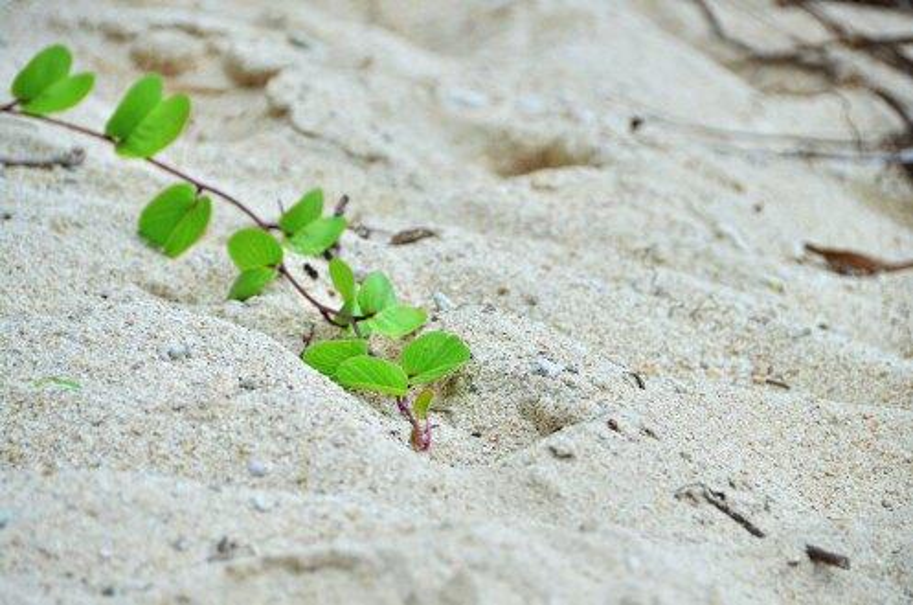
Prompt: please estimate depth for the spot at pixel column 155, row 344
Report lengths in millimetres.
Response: 811

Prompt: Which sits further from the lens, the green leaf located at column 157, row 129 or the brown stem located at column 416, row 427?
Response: green leaf

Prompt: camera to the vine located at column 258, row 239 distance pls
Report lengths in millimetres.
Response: 880

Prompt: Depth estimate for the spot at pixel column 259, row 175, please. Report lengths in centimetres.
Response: 105

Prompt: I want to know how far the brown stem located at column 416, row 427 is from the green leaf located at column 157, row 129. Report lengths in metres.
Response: 0.26

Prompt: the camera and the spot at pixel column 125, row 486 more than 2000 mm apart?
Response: No

